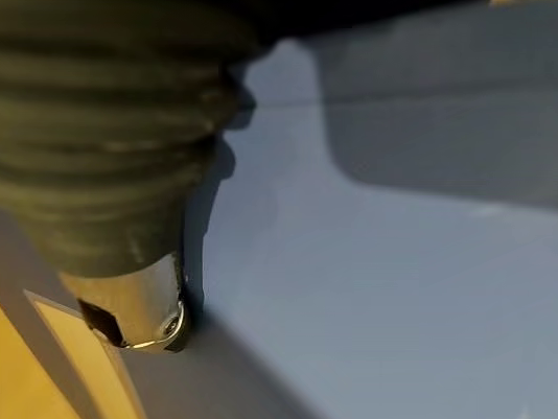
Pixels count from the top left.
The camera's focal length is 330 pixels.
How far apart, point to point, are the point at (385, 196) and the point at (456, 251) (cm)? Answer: 2.1 cm or so.
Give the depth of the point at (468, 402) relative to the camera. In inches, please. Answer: Looks like 3.3 in.
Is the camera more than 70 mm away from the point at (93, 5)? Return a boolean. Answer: false
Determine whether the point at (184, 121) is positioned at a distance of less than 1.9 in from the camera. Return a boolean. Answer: false
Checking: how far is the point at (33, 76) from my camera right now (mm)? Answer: The camera is 87 mm from the point at (33, 76).
